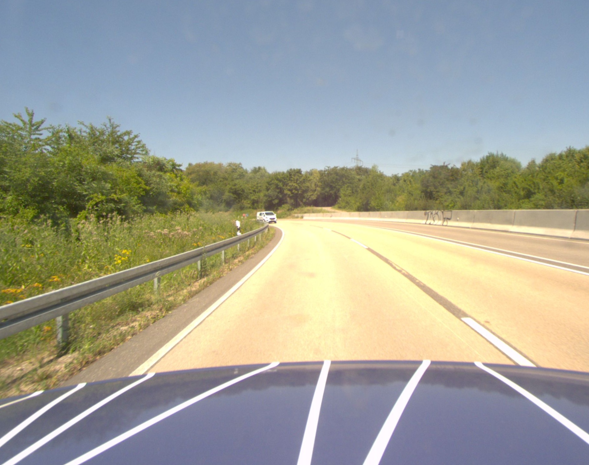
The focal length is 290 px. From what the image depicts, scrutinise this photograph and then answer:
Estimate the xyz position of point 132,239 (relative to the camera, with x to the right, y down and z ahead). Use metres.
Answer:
(-4.75, 0.18, 9.53)

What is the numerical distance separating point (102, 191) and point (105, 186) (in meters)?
0.81

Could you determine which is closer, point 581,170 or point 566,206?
point 566,206

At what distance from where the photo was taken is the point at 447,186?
44051 millimetres

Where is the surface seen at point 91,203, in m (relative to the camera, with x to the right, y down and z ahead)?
(-9.45, -1.44, 15.13)

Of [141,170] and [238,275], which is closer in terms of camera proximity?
[238,275]

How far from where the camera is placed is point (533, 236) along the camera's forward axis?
40.1 feet

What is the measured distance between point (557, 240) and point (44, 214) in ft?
69.3

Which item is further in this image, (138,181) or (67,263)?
(138,181)

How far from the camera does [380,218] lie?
34.7 metres

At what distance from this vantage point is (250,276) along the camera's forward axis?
8.15m

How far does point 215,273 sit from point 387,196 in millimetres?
60595

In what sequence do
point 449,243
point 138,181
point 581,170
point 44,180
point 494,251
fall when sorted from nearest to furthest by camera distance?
point 494,251 → point 449,243 → point 44,180 → point 138,181 → point 581,170

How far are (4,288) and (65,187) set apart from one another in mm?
10600

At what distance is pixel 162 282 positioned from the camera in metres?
6.00

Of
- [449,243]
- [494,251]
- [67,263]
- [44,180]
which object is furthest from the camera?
[44,180]

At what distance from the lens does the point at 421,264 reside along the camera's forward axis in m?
8.20

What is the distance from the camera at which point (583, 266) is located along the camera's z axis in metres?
6.56

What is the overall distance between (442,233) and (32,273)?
1666cm

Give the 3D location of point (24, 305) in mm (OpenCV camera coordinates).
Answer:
(-4414, 1178, 5541)

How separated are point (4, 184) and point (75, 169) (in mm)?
2487

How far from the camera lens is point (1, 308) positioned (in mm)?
5196

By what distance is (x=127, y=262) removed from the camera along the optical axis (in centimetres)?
788
